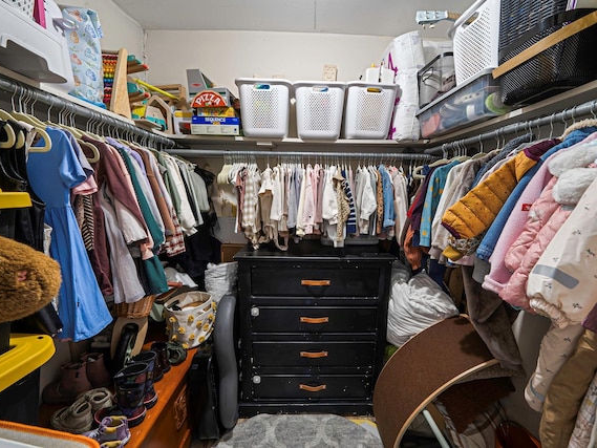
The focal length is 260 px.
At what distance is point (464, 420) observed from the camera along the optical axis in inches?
44.8

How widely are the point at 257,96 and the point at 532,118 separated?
136 cm

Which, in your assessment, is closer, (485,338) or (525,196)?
(525,196)

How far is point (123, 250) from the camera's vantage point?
3.40ft

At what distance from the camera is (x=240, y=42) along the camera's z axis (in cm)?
194

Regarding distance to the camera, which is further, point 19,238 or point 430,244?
point 430,244

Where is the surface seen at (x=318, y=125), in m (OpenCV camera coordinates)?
(0.13, -0.61, 1.60)

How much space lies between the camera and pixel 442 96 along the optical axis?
128 cm

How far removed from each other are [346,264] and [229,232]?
3.36 feet

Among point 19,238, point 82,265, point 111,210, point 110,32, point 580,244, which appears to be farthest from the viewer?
point 110,32

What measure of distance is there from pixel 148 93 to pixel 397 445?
6.96ft

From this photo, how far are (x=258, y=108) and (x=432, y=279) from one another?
1.47m

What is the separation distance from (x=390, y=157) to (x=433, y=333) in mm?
1108

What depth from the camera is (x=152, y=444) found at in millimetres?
1118

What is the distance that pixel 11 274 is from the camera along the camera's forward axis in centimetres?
38

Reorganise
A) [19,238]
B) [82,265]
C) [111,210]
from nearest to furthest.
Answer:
[19,238] < [82,265] < [111,210]

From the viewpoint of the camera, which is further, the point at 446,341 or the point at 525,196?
the point at 446,341

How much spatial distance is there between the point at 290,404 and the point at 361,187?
4.78 ft

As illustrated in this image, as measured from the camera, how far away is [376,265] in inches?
61.3

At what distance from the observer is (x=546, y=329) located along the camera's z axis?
109cm

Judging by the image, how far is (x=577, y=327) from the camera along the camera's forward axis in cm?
59

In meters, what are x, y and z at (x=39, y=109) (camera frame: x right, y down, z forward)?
(-1.14, -0.50, 1.21)

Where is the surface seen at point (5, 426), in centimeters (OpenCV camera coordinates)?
(-45, 31, 43)
